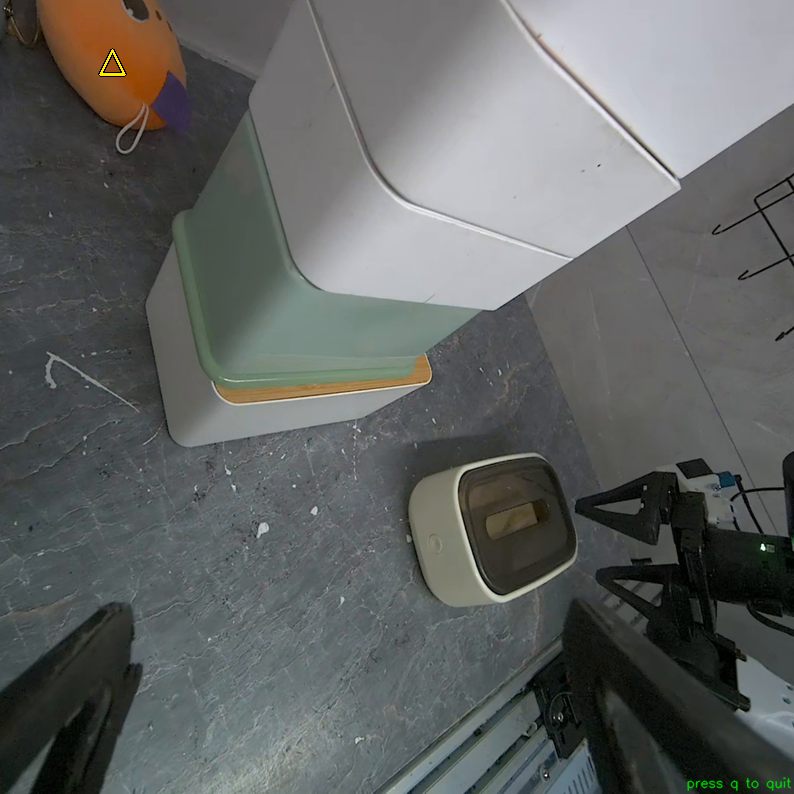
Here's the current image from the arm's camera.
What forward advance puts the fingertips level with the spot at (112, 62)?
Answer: The spot at (112, 62) is 34.9 cm ahead.
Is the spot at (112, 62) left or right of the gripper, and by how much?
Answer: It's 18.5 cm to the left.
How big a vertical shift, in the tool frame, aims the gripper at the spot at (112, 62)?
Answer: Move 13.8 cm up.
